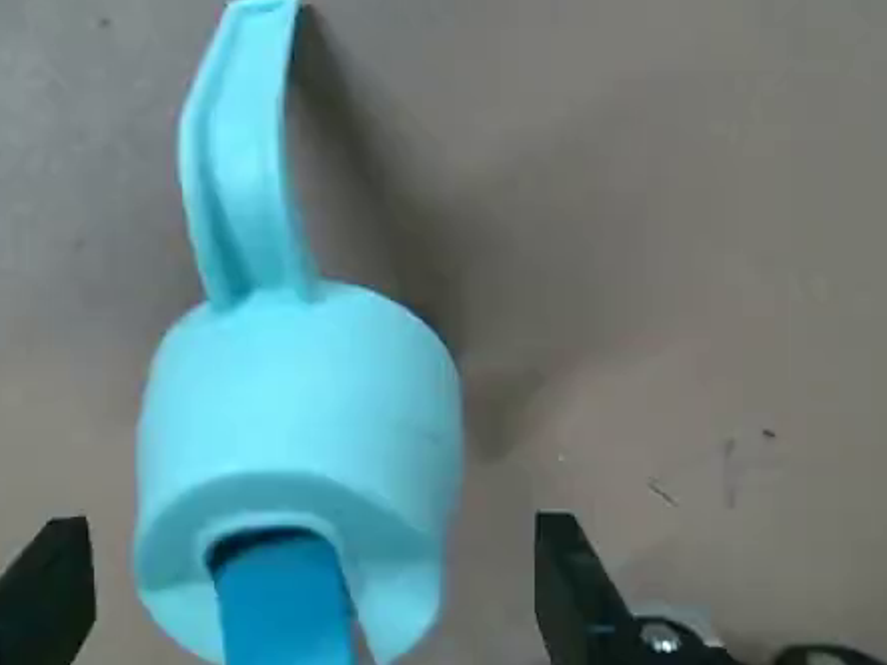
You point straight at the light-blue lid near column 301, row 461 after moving 0 centimeters to the left and 3 centimeters up.
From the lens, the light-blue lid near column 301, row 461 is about 12 centimeters away.
